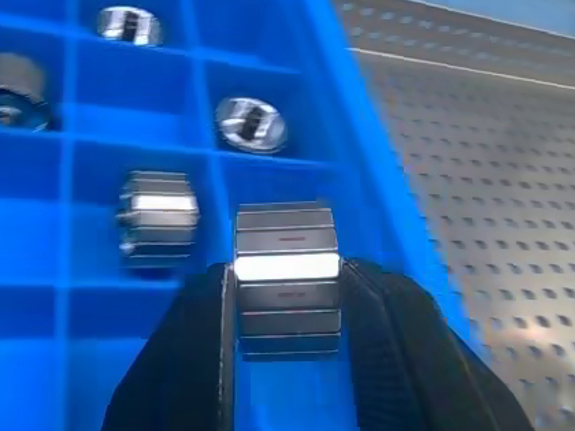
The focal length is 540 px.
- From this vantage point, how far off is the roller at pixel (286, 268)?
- Roughly 10.0 centimetres from the viewpoint.
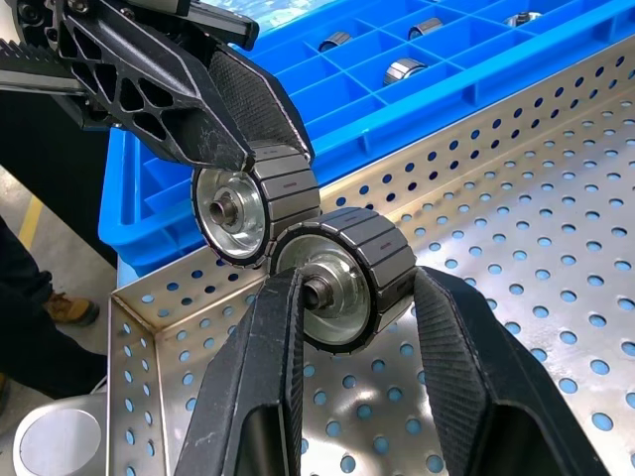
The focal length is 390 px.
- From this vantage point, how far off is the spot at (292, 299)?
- Roughly 8.2 centimetres from the viewpoint.
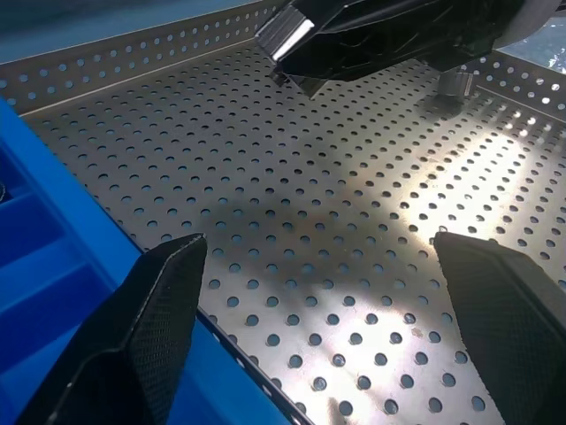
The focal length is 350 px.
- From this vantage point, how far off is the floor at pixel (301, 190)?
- Roughly 26.5 centimetres from the viewpoint.
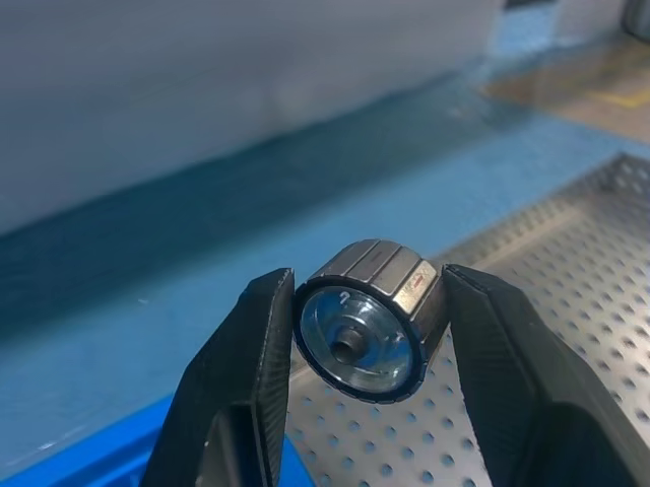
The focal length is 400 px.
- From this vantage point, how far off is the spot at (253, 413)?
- Roughly 6.1 centimetres from the viewpoint.
